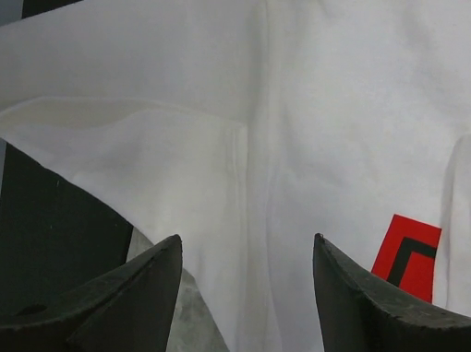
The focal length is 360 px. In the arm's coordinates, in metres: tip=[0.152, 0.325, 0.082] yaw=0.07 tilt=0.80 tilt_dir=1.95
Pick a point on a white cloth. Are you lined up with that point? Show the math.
White cloth: pixel (340, 89)
Going straight down, the gripper lands at: (285, 219)
Offset right in the image ≈ 0.030 m
Offset up in the image ≈ 0.071 m
Image right, in the arm's axes = (cos(yaw), sin(yaw)) = (cos(0.07), sin(0.07)) = (0.998, 0.070)
Image up, in the arm's axes = (-sin(yaw), cos(yaw)) = (-0.070, 0.998)
Move = offset right × image right + offset up × image up = 0.030 × (0.998, 0.070) + 0.071 × (-0.070, 0.998) = (0.025, 0.073) m
Goal = tip + move = (0.152, 0.325) + (0.025, 0.073) = (0.177, 0.398) m
Length of the move = √(0.025² + 0.073²) = 0.077 m
Lined up (within 0.02 m)? 0.077 ≥ 0.02, so no
